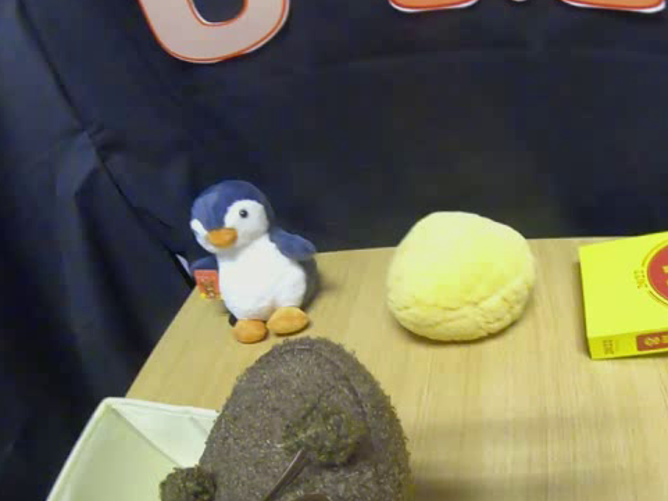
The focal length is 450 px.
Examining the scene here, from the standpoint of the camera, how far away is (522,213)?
0.67 m

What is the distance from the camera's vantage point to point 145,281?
101.1cm

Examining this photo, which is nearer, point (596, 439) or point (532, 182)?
point (596, 439)

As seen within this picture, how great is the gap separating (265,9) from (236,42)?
86mm

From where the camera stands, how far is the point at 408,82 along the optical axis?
2.024ft

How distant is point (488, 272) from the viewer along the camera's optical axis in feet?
1.45

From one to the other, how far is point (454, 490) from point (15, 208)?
96.1 centimetres

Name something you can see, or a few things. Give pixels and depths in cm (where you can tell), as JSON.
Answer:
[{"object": "wooden table", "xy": [593, 457], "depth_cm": 31.7}, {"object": "round yellow cushion", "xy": [460, 275], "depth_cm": 44.6}, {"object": "plush penguin", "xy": [252, 260], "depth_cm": 57.1}, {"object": "brown fuzzy shoe", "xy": [295, 471]}]

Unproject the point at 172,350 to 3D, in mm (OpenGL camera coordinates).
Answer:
(-253, -166, -661)

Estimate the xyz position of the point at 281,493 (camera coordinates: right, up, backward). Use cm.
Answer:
(-1.6, -7.2, -10.3)

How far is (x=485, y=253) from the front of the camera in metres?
0.45

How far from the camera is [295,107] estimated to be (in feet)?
2.35

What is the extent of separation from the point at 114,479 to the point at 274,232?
1.251 ft

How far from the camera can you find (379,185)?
0.75 meters

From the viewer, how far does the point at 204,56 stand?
709mm

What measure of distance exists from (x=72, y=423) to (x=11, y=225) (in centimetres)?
49.7

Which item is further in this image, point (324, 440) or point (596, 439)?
point (596, 439)

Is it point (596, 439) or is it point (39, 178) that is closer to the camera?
point (596, 439)
